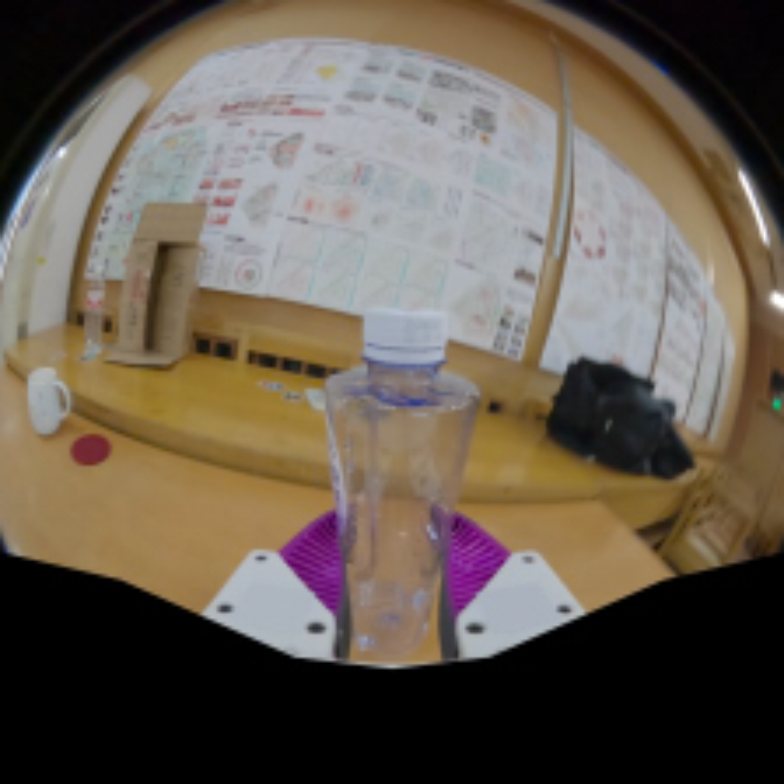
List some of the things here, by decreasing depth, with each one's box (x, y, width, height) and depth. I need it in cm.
- black bag: [546, 357, 147, 123]; 68.2 cm
- brown cardboard box: [105, 203, 101, 165]; 56.4 cm

